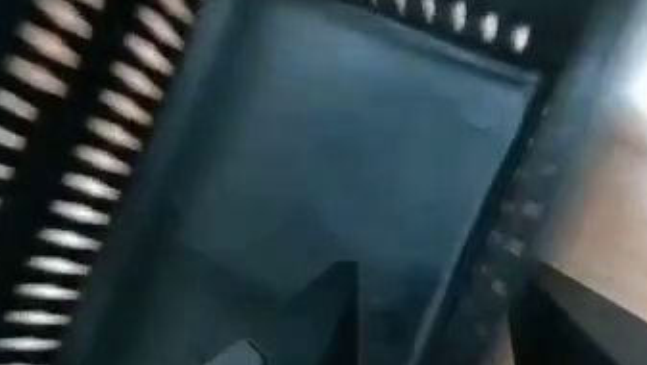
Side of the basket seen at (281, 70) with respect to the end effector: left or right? left
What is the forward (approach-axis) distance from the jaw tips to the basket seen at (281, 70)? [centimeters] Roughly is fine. 7
